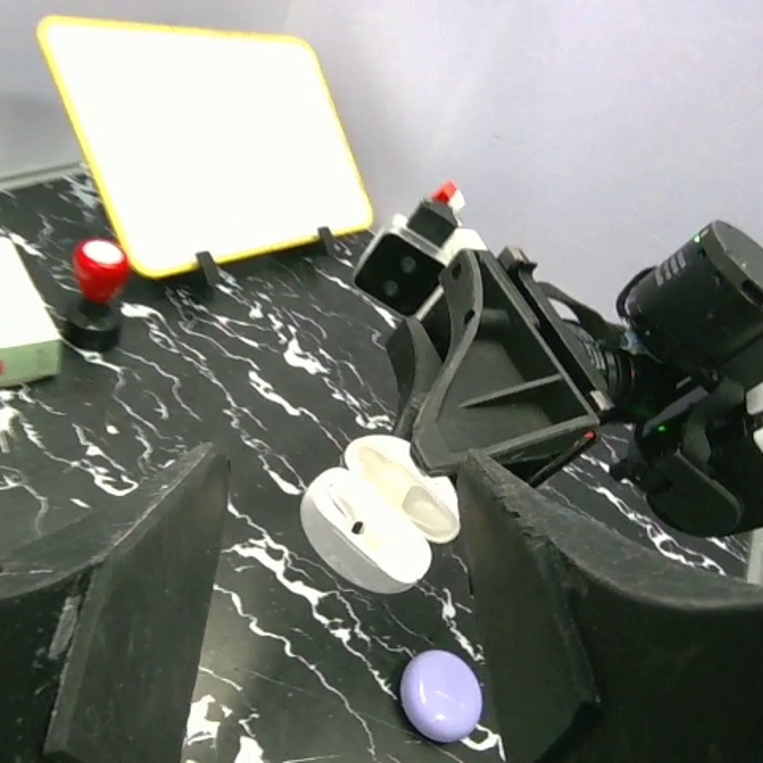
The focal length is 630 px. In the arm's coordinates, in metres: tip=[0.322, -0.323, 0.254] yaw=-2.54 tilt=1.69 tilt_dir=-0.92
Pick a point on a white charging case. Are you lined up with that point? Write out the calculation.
White charging case: pixel (375, 512)
Spot straight below the gripper: (164, 756)
Offset right in the image ≈ 0.031 m
Offset up in the image ≈ 0.027 m
Image right, in the arm's axes = (cos(yaw), sin(yaw)) = (cos(-2.54), sin(-2.54)) = (-0.824, -0.566)
Image up, in the arm's axes = (-sin(yaw), cos(yaw)) = (0.566, -0.824)
Move = offset right × image right + offset up × image up = 0.031 × (-0.824, -0.566) + 0.027 × (0.566, -0.824) = (-0.010, -0.040) m
Target = tip + move = (0.322, -0.323) + (-0.010, -0.040) = (0.312, -0.363) m
Length of the move = √((-0.010)² + (-0.040)²) = 0.041 m
Lined up (within 0.02 m)? 0.041 ≥ 0.02, so no
